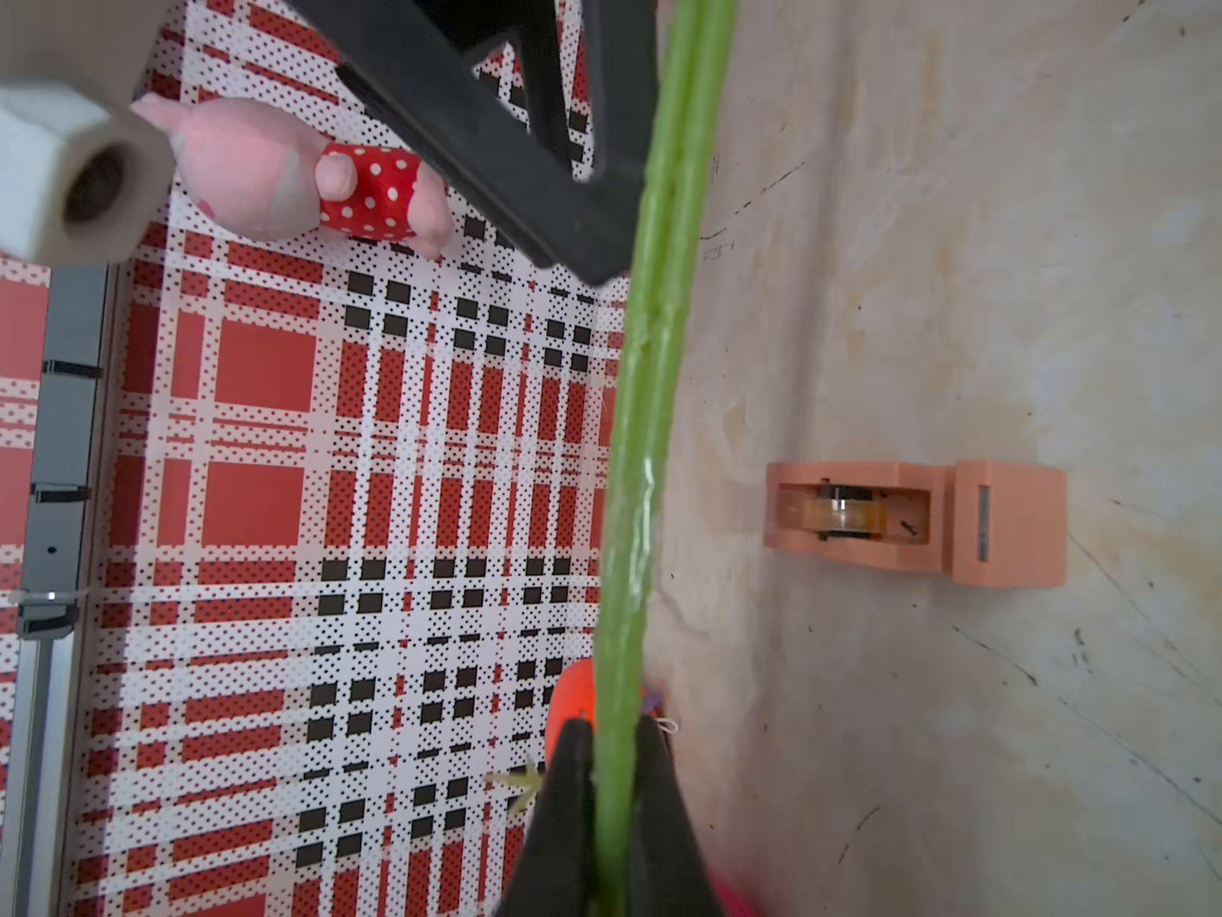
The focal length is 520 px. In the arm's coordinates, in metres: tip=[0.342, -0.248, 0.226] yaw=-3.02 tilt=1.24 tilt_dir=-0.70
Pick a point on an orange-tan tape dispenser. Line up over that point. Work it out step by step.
Orange-tan tape dispenser: at (911, 525)
Where the gripper would land: (1142, 680)
Offset right in the picture ≈ -0.054 m
Offset up in the picture ≈ 0.060 m
Picture right, in the arm's axes = (cos(yaw), sin(yaw)) = (cos(-3.02), sin(-3.02)) = (-0.993, -0.121)
Picture up, in the arm's axes = (-sin(yaw), cos(yaw)) = (0.121, -0.993)
Move = offset right × picture right + offset up × picture up = -0.054 × (-0.993, -0.121) + 0.060 × (0.121, -0.993) = (0.061, -0.053) m
Goal = tip + move = (0.342, -0.248) + (0.061, -0.053) = (0.403, -0.301) m
Length of the move = √(0.061² + (-0.053)²) = 0.081 m
Lined up before the move (within 0.02 m)? 0.081 ≥ 0.02, so no
